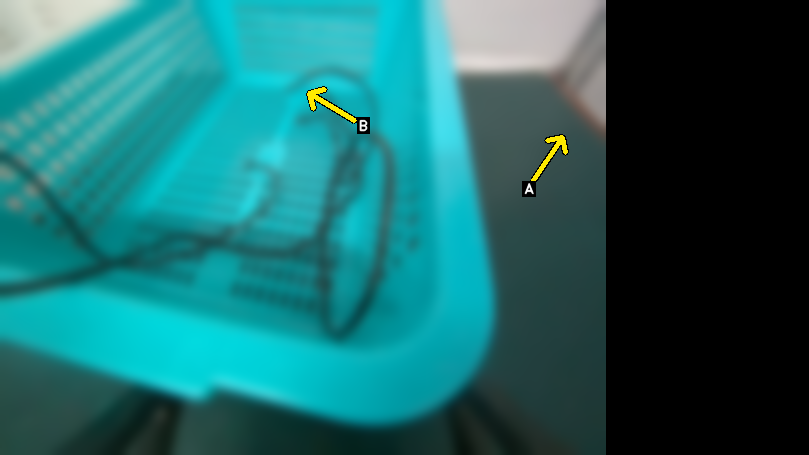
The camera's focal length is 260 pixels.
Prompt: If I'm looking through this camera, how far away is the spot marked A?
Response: 25.1 centimetres.

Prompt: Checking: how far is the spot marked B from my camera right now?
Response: 32.1 centimetres.

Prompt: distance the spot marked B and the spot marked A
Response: 27.7 centimetres.

